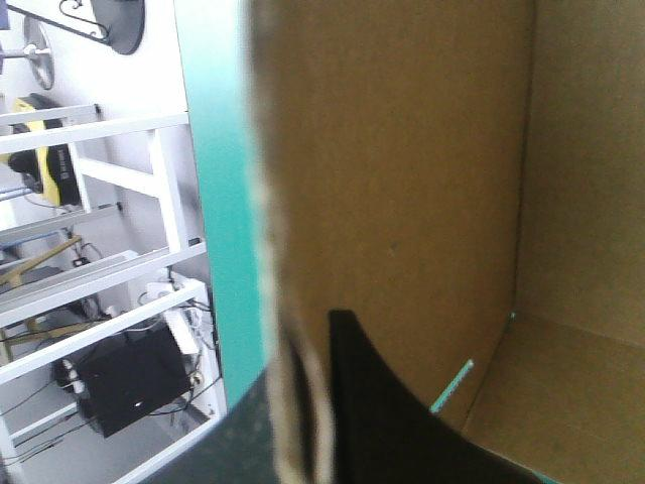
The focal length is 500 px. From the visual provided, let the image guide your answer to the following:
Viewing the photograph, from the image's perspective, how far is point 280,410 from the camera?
7.7cm

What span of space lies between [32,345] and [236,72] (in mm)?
3269

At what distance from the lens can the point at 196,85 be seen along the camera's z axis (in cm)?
57.1

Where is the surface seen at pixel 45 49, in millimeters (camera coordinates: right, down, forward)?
(-1675, -1033, 3102)

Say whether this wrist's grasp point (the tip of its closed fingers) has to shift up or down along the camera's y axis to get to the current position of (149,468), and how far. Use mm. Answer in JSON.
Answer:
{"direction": "down", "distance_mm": 1252}

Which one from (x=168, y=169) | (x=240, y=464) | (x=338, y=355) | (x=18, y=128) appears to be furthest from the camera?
(x=18, y=128)

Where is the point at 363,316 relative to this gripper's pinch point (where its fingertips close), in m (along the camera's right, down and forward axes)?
(0.011, -0.004, 0.021)

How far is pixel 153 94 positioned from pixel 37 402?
5.455 feet

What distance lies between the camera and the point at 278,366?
90 millimetres

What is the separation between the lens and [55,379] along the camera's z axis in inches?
93.12

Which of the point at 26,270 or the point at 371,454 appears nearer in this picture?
the point at 371,454

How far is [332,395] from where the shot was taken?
0.325 feet

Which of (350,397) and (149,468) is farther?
(149,468)

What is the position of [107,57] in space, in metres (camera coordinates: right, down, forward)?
(-1.086, -0.824, 2.596)

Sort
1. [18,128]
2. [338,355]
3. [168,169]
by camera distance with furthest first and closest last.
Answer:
[18,128] > [168,169] > [338,355]

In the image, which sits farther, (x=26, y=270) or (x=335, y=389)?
(x=26, y=270)

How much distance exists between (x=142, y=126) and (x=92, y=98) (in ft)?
3.660

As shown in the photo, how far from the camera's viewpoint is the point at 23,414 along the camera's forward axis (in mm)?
2496

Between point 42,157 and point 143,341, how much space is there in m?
1.544

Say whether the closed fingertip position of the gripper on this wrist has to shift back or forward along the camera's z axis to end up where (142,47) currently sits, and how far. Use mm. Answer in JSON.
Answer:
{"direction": "forward", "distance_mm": 2195}

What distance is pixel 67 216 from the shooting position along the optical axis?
3298mm

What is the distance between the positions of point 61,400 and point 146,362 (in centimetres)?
61.2

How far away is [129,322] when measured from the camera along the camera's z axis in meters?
2.277

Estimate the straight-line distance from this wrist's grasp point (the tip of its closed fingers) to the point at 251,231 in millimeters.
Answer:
460

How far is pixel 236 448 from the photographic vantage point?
0.219 feet

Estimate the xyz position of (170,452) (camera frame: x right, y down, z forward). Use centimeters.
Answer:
(-77.9, 124.7, 266.8)

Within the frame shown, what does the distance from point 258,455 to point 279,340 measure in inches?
1.52
